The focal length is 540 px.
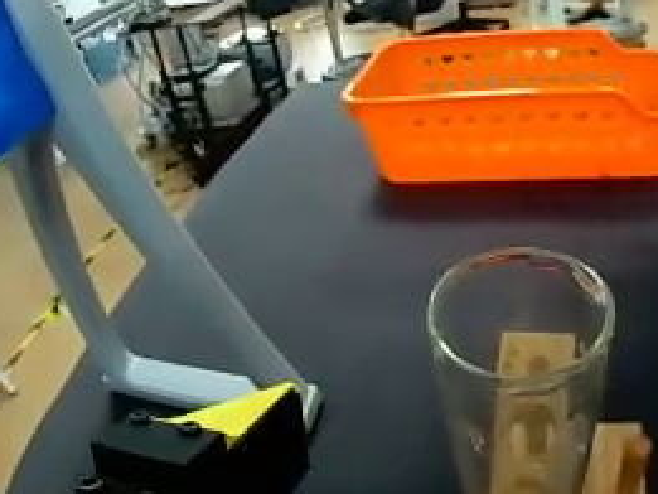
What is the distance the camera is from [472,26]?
9.179 ft

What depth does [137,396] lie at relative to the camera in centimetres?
35.0

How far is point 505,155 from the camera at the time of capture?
1.337 feet

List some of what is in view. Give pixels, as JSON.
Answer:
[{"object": "test tube", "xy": [520, 447]}]

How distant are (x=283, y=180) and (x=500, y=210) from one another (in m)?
0.222

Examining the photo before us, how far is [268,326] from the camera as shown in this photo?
373 millimetres

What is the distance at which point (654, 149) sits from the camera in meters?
0.357

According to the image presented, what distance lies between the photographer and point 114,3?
2.992 meters

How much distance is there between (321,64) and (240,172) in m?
2.769

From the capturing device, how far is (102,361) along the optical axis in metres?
0.343

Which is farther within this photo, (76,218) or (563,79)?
(76,218)

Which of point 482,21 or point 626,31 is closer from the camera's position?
point 626,31

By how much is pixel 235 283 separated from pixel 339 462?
7.24 inches

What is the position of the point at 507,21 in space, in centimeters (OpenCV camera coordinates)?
(106.3, -141.4, 298.7)

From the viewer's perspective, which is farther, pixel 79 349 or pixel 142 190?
pixel 79 349

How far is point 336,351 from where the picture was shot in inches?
13.32

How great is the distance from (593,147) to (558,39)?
146 mm

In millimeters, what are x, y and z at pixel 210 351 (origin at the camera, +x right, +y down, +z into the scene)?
(-86, 73, 369)
